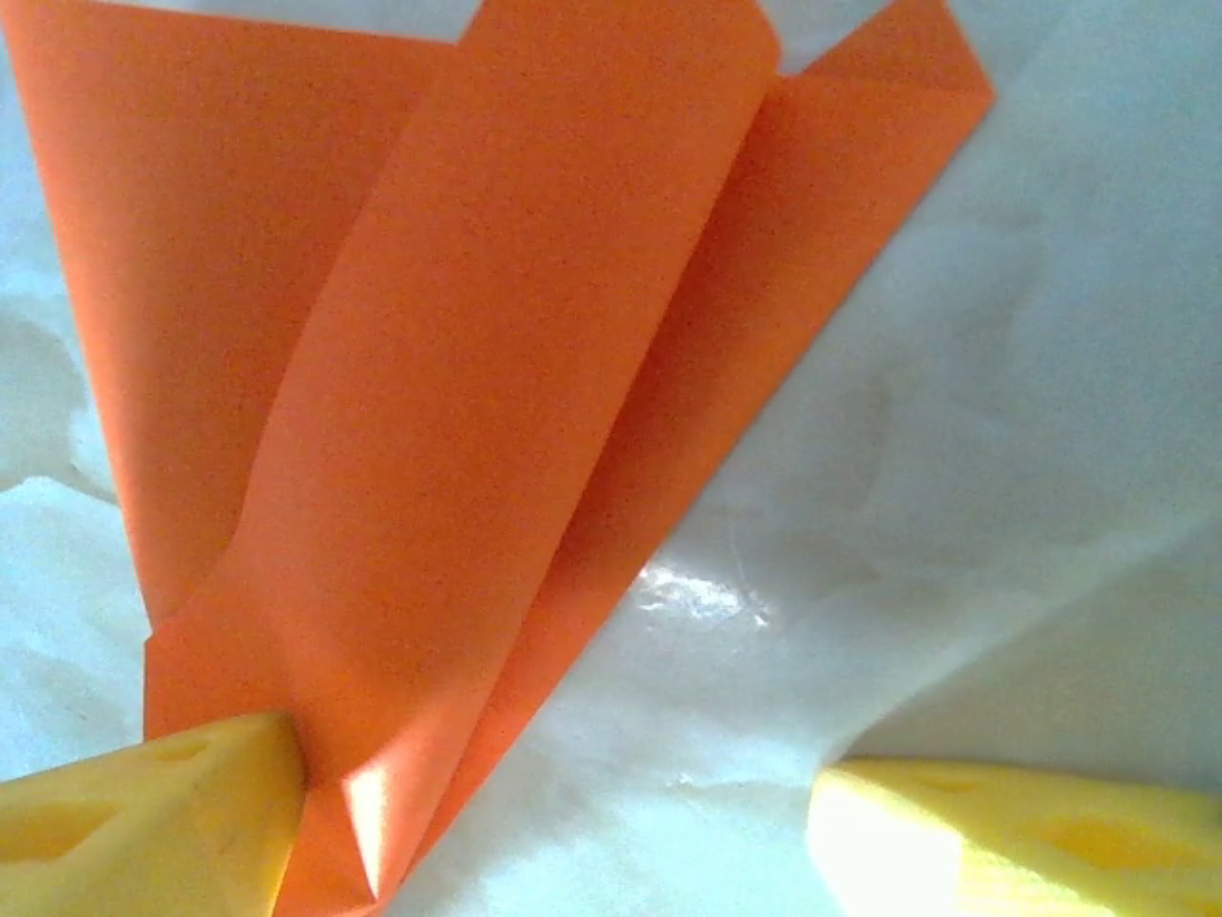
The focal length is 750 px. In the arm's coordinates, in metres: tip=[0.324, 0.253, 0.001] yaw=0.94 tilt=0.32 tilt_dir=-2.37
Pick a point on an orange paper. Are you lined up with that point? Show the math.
Orange paper: at (440, 316)
Going straight down, the gripper lands at: (616, 750)
Error right in the picture ≈ -0.015 m
Error up in the picture ≈ 0.055 m
Picture right, in the arm's axes = (cos(yaw), sin(yaw)) = (cos(0.94), sin(0.94)) = (0.590, 0.808)
Picture up, in the arm's axes = (-sin(yaw), cos(yaw)) = (-0.808, 0.590)
Move = error right × picture right + error up × picture up = -0.015 × (0.590, 0.808) + 0.055 × (-0.808, 0.590) = (-0.053, 0.020) m
Target = tip + move = (0.324, 0.253) + (-0.053, 0.020) = (0.271, 0.273) m
Length of the move = √((-0.053)² + 0.020²) = 0.057 m
Lined up (within 0.02 m)? 0.057 ≥ 0.02, so no
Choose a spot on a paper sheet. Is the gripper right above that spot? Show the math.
Paper sheet: at (1012, 383)
Going straight down, the gripper lands at: (616, 750)
Error right in the picture ≈ 0.035 m
Error up in the picture ≈ 0.052 m
Picture right, in the arm's axes = (cos(yaw), sin(yaw)) = (cos(0.94), sin(0.94)) = (0.590, 0.808)
Picture up, in the arm's axes = (-sin(yaw), cos(yaw)) = (-0.808, 0.590)
Move = error right × picture right + error up × picture up = 0.035 × (0.590, 0.808) + 0.052 × (-0.808, 0.590) = (-0.021, 0.059) m
Target = tip + move = (0.324, 0.253) + (-0.021, 0.059) = (0.303, 0.312) m
Length of the move = √((-0.021)² + 0.059²) = 0.063 m
Lined up (within 0.02 m)? 0.063 ≥ 0.02, so no
